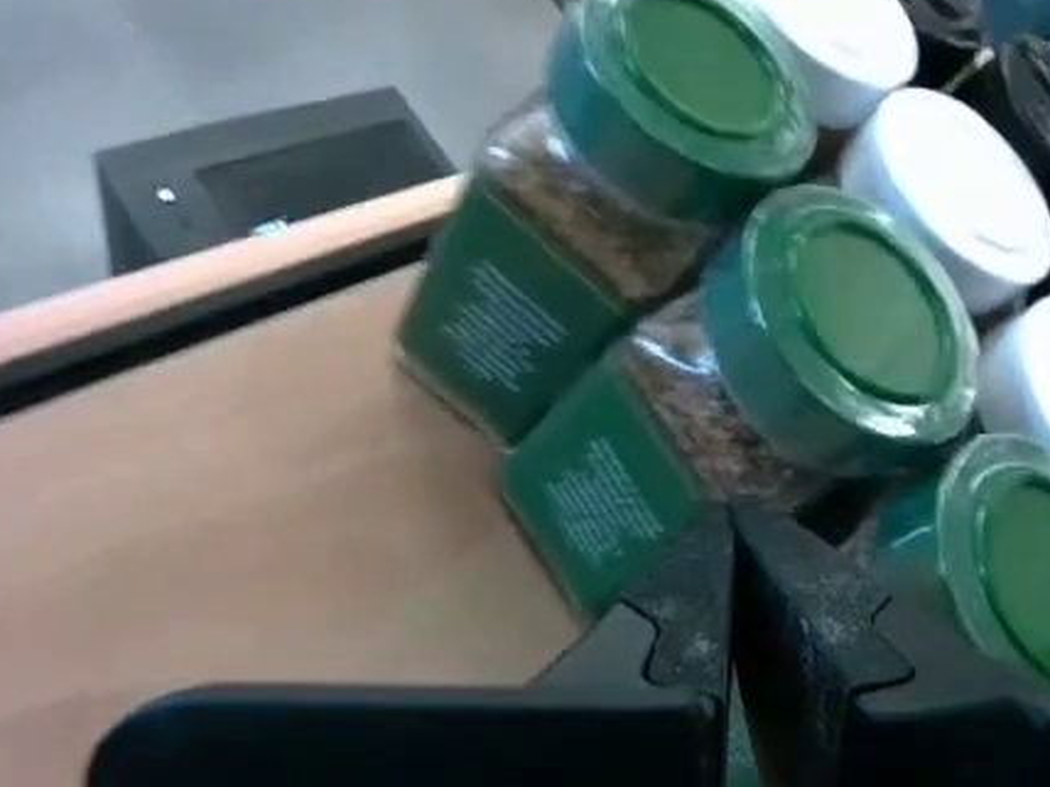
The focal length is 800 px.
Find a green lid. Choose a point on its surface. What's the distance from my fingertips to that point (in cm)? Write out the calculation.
Where the fingertips would meet: at (718, 531), depth: about 11.0 cm
Green lid: at (675, 91), depth: about 12.2 cm
Ahead = object depth - fingertip depth = 12.2 - 11.0 = 1.2 cm
Right of the fingertips: about -0.5 cm
Down from the fingertips: about -6.5 cm
Distance = sqrt(ahead^2 + right^2 + down^2) = sqrt(1.2^2 + (-0.5)^2 + (-6.5)^2) = 6.6 cm
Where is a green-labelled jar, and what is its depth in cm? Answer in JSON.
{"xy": [631, 163], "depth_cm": 12.4}
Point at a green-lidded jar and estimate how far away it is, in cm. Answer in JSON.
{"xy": [992, 540], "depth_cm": 10.8}
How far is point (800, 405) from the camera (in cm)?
10.8
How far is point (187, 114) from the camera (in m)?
1.120
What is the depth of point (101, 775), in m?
0.036
